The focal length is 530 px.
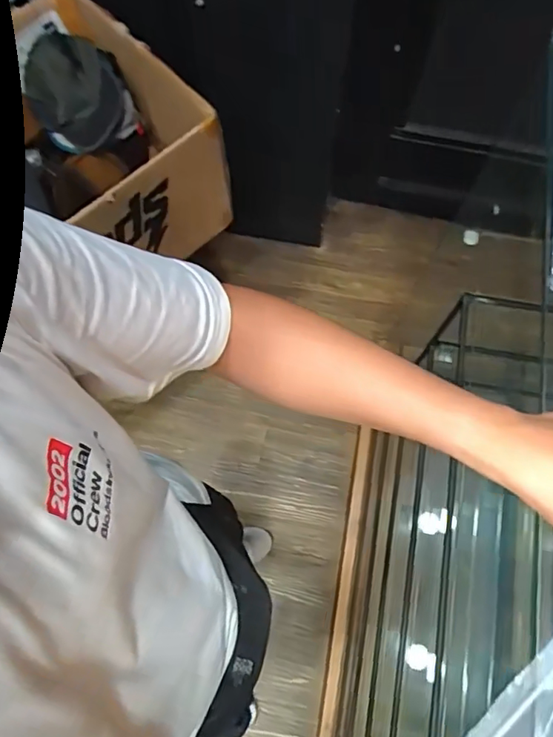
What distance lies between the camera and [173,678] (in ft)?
1.303

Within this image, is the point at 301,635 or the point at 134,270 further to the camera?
the point at 301,635

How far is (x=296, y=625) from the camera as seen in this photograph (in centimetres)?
140.8

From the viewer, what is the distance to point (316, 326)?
0.415 m

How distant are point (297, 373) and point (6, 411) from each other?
21.7 centimetres

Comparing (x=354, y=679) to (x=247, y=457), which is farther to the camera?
(x=247, y=457)

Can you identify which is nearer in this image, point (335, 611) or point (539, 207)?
point (335, 611)

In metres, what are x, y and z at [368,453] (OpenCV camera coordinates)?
(0.262, 0.241, 1.503)

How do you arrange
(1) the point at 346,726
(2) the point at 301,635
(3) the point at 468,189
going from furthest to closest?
1. (3) the point at 468,189
2. (2) the point at 301,635
3. (1) the point at 346,726

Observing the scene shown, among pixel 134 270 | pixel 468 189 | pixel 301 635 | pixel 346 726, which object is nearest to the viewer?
pixel 134 270

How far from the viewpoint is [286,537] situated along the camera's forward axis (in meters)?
1.466

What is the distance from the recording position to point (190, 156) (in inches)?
40.93

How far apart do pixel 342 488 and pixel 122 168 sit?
3.253 ft

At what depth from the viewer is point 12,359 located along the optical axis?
0.891ft

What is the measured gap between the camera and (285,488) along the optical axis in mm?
1512

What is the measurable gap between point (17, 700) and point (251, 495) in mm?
1301

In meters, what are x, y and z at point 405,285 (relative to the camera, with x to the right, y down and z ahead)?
(0.405, -0.259, 1.660)

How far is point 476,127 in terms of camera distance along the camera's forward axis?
133.0 centimetres

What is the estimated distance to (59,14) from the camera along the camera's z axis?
106.4 centimetres

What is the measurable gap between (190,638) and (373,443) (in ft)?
3.676

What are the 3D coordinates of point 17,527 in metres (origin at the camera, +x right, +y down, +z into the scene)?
(-0.119, 0.073, 0.242)

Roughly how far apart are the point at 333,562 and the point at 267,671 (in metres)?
0.322

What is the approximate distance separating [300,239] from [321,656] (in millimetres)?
1218
